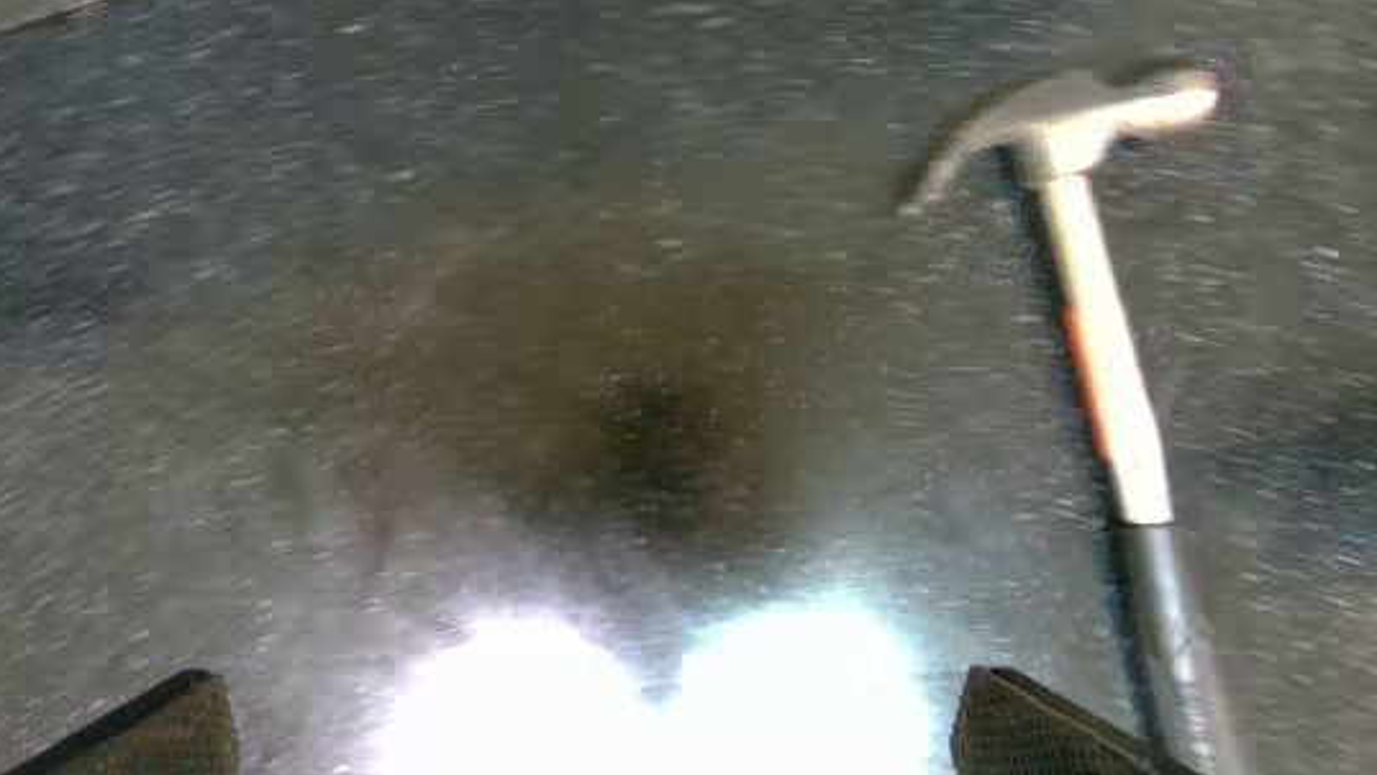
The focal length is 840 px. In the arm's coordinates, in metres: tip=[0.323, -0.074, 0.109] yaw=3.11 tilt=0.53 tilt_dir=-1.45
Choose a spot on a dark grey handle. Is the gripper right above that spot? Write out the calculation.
Dark grey handle: pixel (1196, 724)
Going straight down, the gripper lands at: (637, 563)
Gap right in the image ~ 0.128 m
Gap up in the image ~ -0.032 m
Image right, in the arm's axes = (cos(yaw), sin(yaw)) = (cos(3.11), sin(3.11)) = (-1.000, 0.032)
Image up, in the arm's axes = (-sin(yaw), cos(yaw)) = (-0.032, -1.000)
Move = gap right * image right + gap up * image up = 0.128 * (-1.000, 0.032) + (-0.032) * (-0.032, -1.000) = (-0.127, 0.036) m
New position = tip + move = (0.323, -0.074) + (-0.127, 0.036) = (0.196, -0.038) m
Distance to move = sqrt((-0.127)**2 + 0.036**2) = 0.132 m
Lined up (within 0.02 m)? 0.132 >= 0.02, so no
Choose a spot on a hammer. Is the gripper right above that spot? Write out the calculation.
Hammer: pixel (1057, 121)
Going straight down, the gripper lands at: (637, 563)
Gap right in the image ~ 0.089 m
Gap up in the image ~ 0.101 m
Image right, in the arm's axes = (cos(yaw), sin(yaw)) = (cos(3.11), sin(3.11)) = (-1.000, 0.032)
Image up, in the arm's axes = (-sin(yaw), cos(yaw)) = (-0.032, -1.000)
Move = gap right * image right + gap up * image up = 0.089 * (-1.000, 0.032) + 0.101 * (-0.032, -1.000) = (-0.092, -0.098) m
New position = tip + move = (0.323, -0.074) + (-0.092, -0.098) = (0.231, -0.172) m
Distance to move = sqrt((-0.092)**2 + (-0.098)**2) = 0.134 m
Lined up (within 0.02 m)? 0.134 >= 0.02, so no
